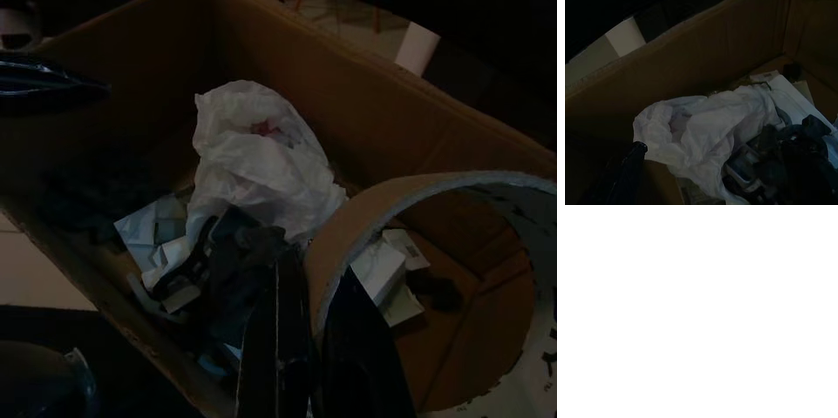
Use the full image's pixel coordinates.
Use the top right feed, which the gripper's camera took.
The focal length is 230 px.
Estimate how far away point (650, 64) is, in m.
0.343
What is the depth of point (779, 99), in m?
0.374
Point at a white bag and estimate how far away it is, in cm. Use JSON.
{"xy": [701, 130], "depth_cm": 30.2}
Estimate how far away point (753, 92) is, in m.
0.331
